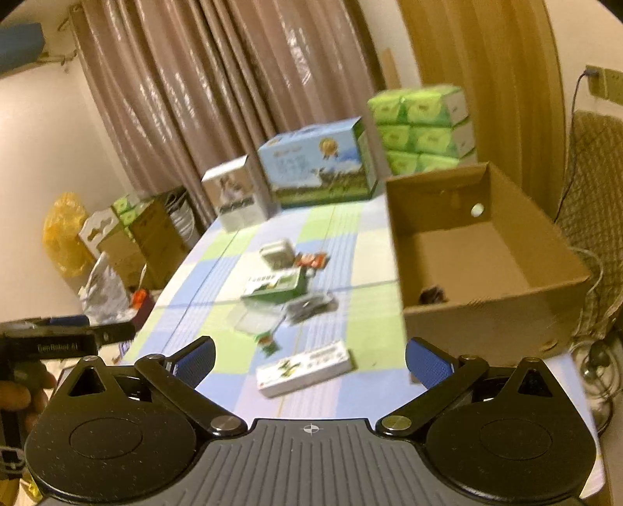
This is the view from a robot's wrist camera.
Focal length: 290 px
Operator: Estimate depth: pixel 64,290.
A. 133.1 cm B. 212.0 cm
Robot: A
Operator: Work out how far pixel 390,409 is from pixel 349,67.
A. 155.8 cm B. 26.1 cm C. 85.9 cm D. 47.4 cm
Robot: A
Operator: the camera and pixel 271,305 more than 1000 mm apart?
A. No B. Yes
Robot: A
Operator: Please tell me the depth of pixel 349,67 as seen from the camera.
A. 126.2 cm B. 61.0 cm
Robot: A
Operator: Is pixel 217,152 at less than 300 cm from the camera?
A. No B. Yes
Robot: B
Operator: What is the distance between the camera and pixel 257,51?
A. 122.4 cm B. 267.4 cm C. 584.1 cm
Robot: A
